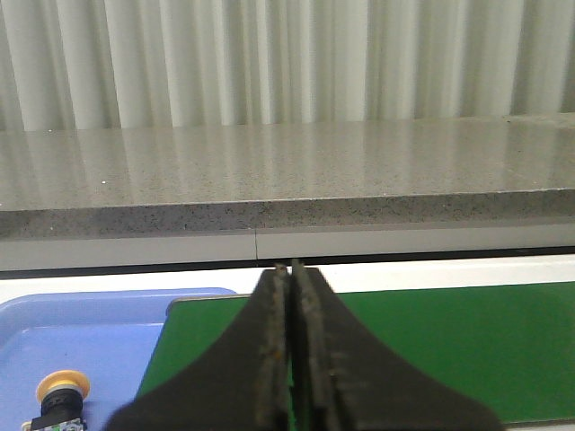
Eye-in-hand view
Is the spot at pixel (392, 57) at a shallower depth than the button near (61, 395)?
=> No
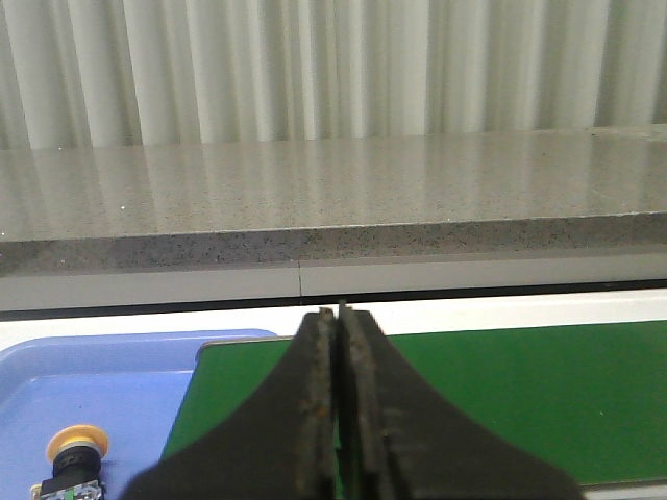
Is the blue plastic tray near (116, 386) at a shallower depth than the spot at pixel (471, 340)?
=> No
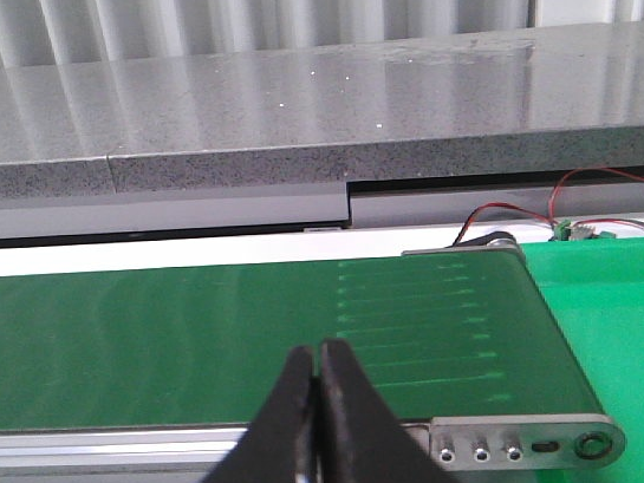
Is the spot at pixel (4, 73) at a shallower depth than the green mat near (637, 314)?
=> No
